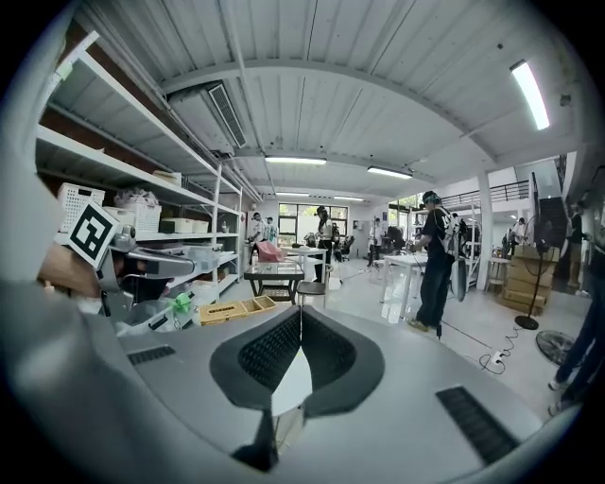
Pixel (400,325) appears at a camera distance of 146.2 centimetres.
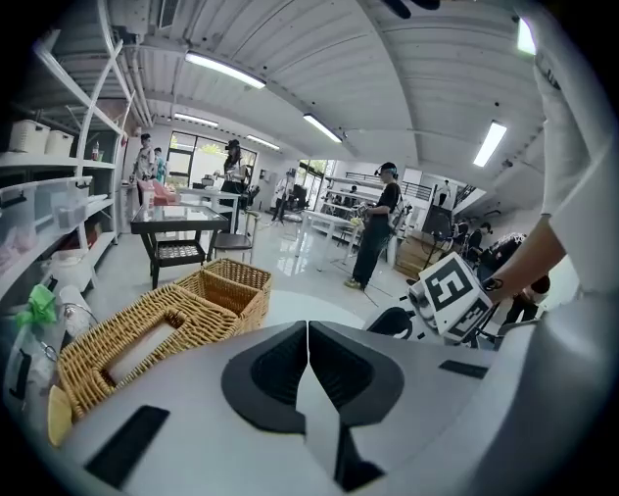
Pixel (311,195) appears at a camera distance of 500.7 centimetres.
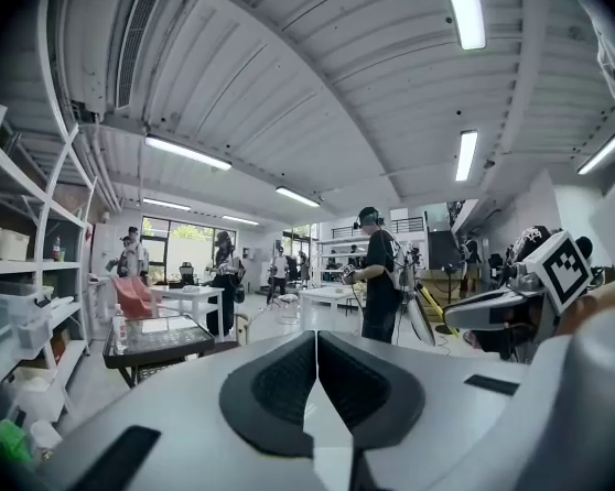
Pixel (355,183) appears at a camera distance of 328.6 centimetres.
